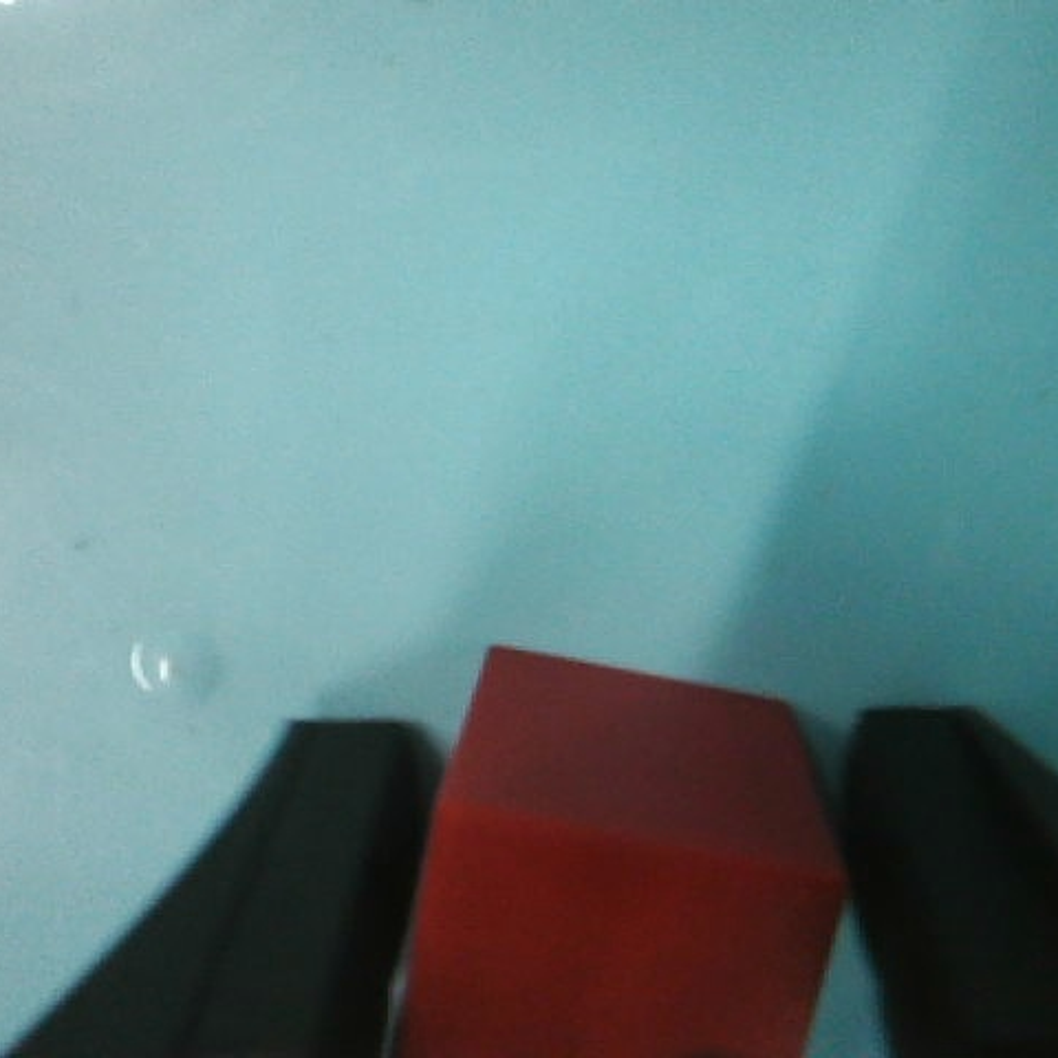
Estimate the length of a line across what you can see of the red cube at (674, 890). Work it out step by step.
True size ~ 3.5 cm
Opposite edges: (428, 847), (836, 919)
Size in the image = sqrt((836 - 428)**2 + (919 - 847)**2) = 414 px
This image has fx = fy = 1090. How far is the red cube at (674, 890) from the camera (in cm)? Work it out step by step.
Depth = focal length * true size / size in the image = 1090 * 3.5 / 414 = 9.2 cm
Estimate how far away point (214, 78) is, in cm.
10.9
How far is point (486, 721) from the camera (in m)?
0.104
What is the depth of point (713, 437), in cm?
11.6
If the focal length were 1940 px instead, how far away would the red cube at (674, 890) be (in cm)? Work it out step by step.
Depth = focal length * true size / size in the image = 1940 * 3.5 / 414 = 16.4 cm
